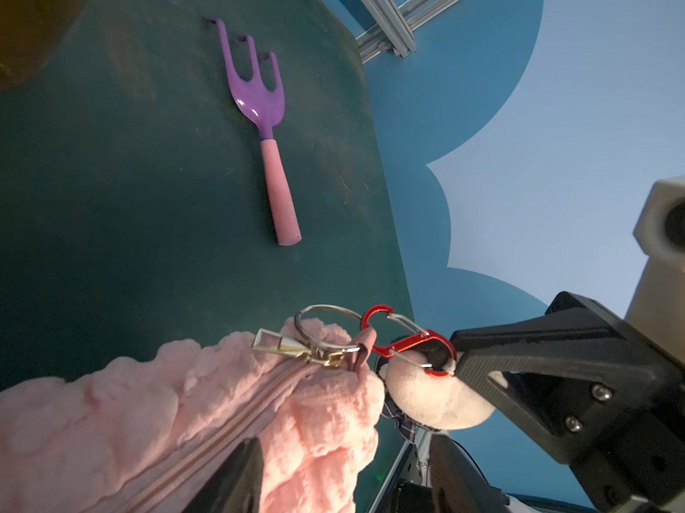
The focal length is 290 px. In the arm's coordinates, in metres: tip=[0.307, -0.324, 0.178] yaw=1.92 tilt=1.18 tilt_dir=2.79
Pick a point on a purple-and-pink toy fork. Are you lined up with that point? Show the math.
Purple-and-pink toy fork: at (259, 102)
Spot straight below the gripper: (262, 431)
Error right in the picture ~ 0.047 m
Error up in the picture ~ 0.262 m
Picture right, in the arm's axes = (cos(yaw), sin(yaw)) = (cos(1.92), sin(1.92)) = (-0.342, 0.940)
Picture up, in the arm's axes = (-sin(yaw), cos(yaw)) = (-0.940, -0.342)
Move = error right * picture right + error up * picture up = 0.047 * (-0.342, 0.940) + 0.262 * (-0.940, -0.342) = (-0.262, -0.045) m
Target = tip + move = (0.307, -0.324) + (-0.262, -0.045) = (0.045, -0.369) m
Distance to move = sqrt((-0.262)**2 + (-0.045)**2) = 0.266 m
Lined up (within 0.02 m)? 0.266 >= 0.02, so no
